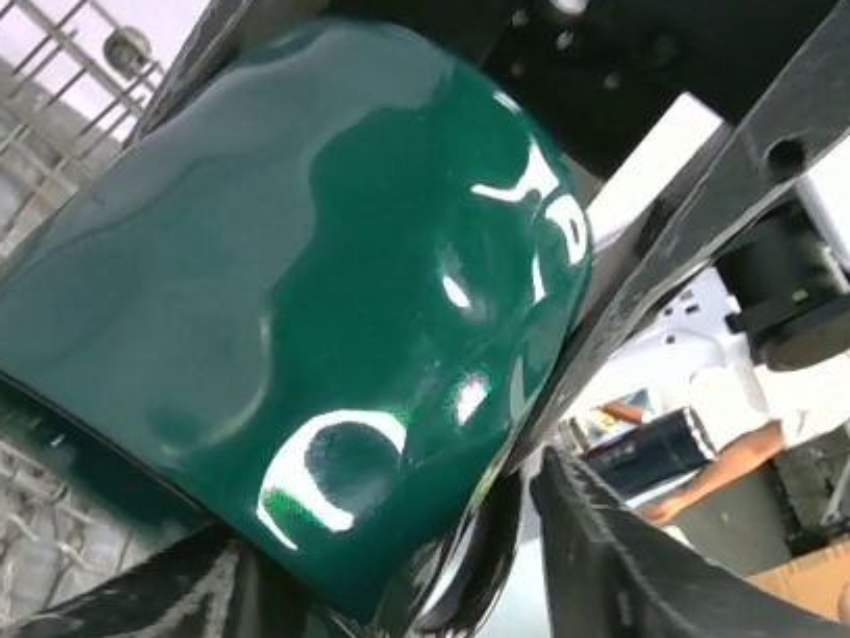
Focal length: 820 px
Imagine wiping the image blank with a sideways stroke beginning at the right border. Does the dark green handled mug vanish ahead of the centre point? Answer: no
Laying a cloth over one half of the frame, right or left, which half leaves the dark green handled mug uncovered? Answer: right
